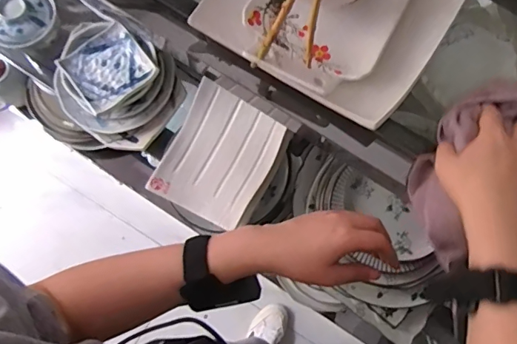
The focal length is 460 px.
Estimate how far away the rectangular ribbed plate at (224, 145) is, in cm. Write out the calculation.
Edge pixels: (249, 104), (190, 212)
Actual size ≈ 17.4 cm
Size in the image = √((249 − 190)² + (212 − 104)²) = 123 px
Depth = focal length × actual size ÷ size in the image = 460 × 17.4 ÷ 123 = 65.1 cm
